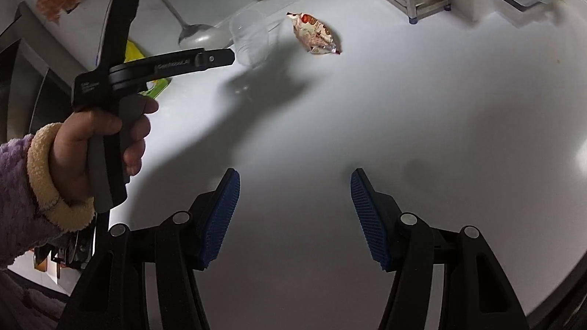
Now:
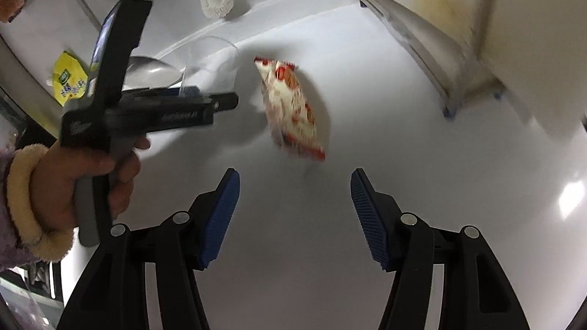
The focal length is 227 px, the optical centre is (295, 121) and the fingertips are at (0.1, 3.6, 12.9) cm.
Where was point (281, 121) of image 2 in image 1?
[310, 40]
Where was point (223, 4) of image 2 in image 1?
out of view
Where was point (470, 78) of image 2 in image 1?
out of view
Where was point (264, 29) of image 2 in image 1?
[286, 4]
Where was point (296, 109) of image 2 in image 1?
[318, 31]
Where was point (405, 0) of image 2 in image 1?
out of view
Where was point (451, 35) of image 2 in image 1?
out of view
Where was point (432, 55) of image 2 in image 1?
out of view
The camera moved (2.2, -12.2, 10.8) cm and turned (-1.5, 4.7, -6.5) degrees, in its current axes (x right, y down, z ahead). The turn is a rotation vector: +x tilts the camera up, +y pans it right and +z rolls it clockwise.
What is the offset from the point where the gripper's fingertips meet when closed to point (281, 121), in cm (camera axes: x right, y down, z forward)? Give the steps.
In image 1: (310, 40)
Lens distortion: too large to triangulate
Depth by eye ≈ 19.8 cm
Right of the camera = (x − centre x) × depth ÷ focal length = (281 − 295) × 19.8 ÷ 227 = -1.2 cm
Down from the camera = (y − centre y) × depth ÷ focal length = (121 − 121) × 19.8 ÷ 227 = 0.0 cm
Offset = (right, down, depth) − fingertips = (-1.2, 0.0, 19.8) − (0.1, 3.6, 12.9) = (-1.3, -3.6, 6.9) cm
If I closed now, would that point be between the fingertips? no
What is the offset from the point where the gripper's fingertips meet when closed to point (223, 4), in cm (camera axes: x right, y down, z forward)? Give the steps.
In image 1: out of view, so can't triangulate
Depth by eye ≈ 26.3 cm
Right of the camera ≈ -9.5 cm
Down from the camera ≈ -15.7 cm
Offset = (right, down, depth) − fingertips = (-9.5, -15.7, 26.3) − (0.1, 3.6, 12.9) = (-9.6, -19.3, 13.4) cm
If I closed now, would that point be between the fingertips? no
